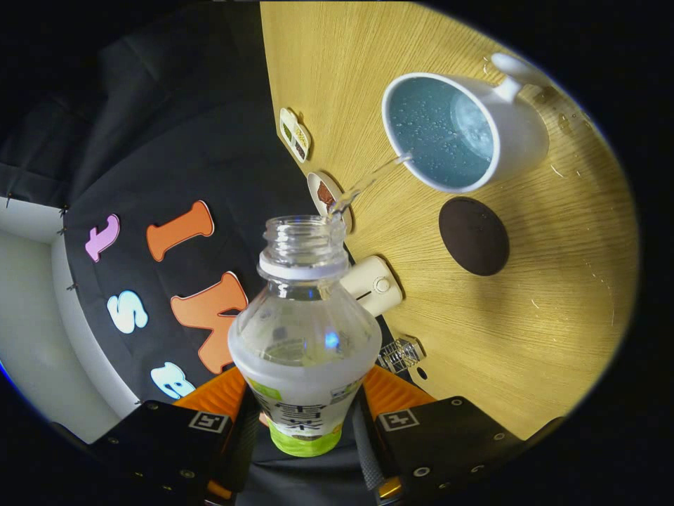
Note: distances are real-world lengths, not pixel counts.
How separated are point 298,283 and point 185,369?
89.9 cm

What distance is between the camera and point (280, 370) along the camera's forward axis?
6.7 cm

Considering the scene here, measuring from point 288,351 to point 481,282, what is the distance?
0.816 ft

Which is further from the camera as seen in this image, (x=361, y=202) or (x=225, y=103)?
(x=225, y=103)

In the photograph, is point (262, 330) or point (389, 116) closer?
point (262, 330)

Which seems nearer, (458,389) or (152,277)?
(458,389)

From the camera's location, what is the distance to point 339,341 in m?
0.077

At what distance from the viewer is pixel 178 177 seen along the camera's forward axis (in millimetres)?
703

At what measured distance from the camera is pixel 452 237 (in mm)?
244

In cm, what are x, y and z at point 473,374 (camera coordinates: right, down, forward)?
(25.3, 23.6, 29.7)

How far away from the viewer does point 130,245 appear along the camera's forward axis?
2.116 feet

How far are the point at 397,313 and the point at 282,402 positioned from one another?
1.575ft

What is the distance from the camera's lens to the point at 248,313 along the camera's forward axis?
0.084 meters

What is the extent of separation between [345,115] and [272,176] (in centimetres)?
51.6

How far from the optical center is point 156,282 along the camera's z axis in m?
0.642

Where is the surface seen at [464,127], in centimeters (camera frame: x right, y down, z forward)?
(9.6, -10.3, 12.3)

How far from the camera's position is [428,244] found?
300 millimetres
